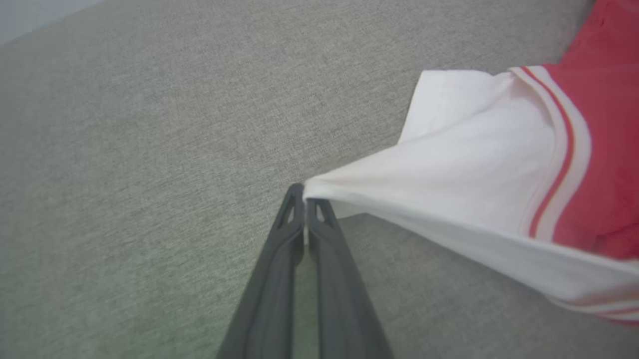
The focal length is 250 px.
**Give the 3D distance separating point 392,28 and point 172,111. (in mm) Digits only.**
151

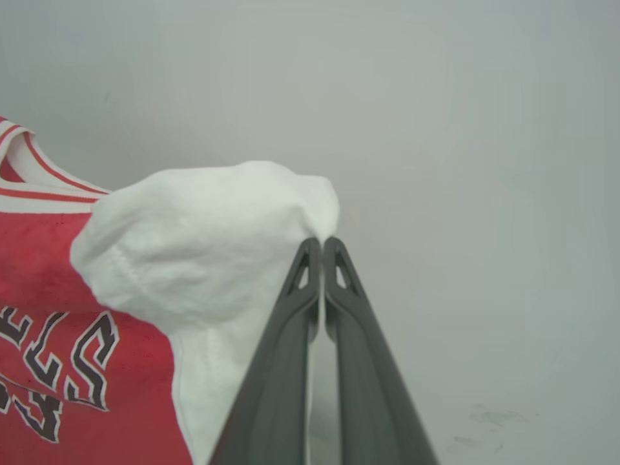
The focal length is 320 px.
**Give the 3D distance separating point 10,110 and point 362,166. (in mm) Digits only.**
485

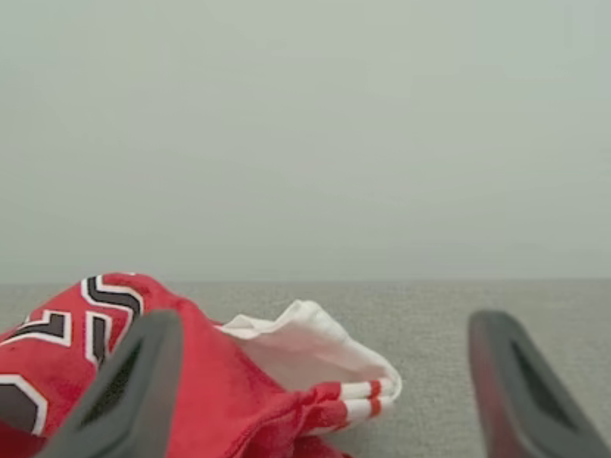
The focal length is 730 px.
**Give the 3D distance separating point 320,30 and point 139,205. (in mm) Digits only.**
206

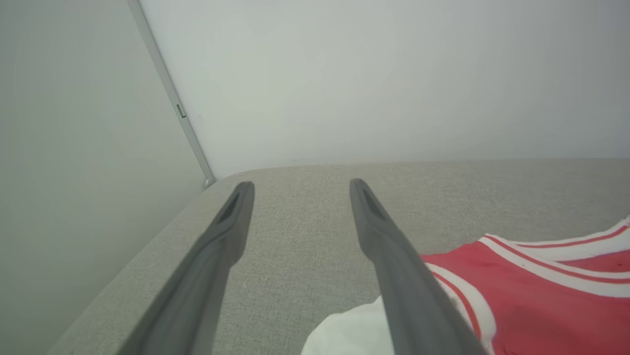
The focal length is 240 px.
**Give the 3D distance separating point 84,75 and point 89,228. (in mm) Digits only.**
291

